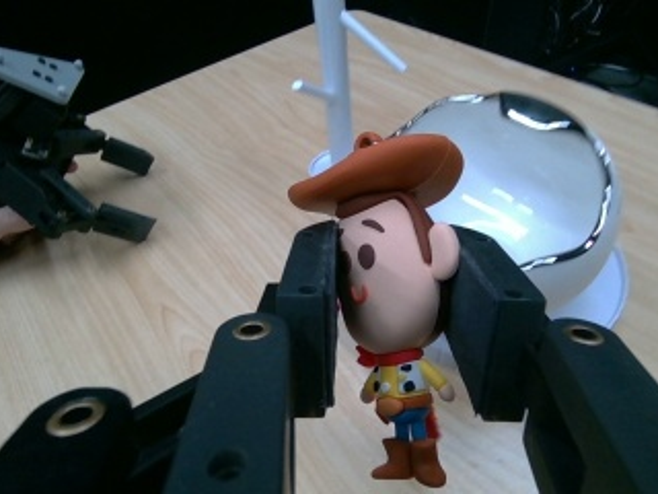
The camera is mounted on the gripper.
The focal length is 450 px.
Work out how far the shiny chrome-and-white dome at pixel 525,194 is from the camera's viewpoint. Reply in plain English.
The shiny chrome-and-white dome at pixel 525,194 lies at roughly 270 millimeters from the camera.
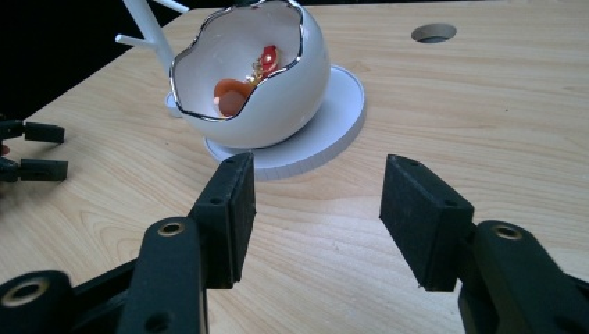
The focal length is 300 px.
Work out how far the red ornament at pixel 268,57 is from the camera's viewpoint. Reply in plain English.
The red ornament at pixel 268,57 lies at roughly 303 millimeters from the camera.
